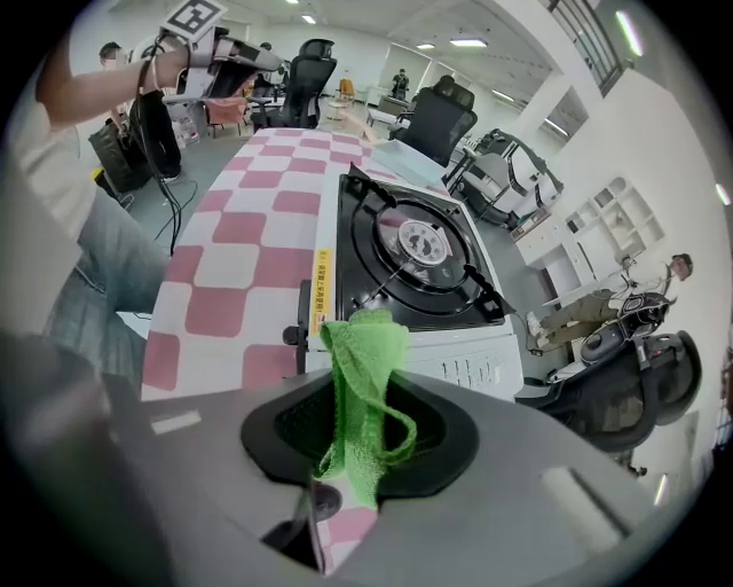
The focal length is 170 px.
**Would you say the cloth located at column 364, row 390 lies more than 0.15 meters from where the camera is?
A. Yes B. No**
B. No

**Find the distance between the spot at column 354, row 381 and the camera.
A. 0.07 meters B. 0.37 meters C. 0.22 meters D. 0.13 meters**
A. 0.07 meters

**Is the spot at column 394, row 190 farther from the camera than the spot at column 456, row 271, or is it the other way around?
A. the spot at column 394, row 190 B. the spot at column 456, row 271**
A. the spot at column 394, row 190

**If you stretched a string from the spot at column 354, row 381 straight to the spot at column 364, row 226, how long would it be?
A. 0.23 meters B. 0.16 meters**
B. 0.16 meters

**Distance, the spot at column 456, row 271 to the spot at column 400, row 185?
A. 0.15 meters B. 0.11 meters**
A. 0.15 meters

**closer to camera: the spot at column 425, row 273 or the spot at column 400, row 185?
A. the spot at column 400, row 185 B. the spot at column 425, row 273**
B. the spot at column 425, row 273

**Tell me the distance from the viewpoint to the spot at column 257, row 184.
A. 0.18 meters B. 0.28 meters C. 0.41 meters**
B. 0.28 meters

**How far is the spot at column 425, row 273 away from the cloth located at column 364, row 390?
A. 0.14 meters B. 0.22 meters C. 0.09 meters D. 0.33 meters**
A. 0.14 meters

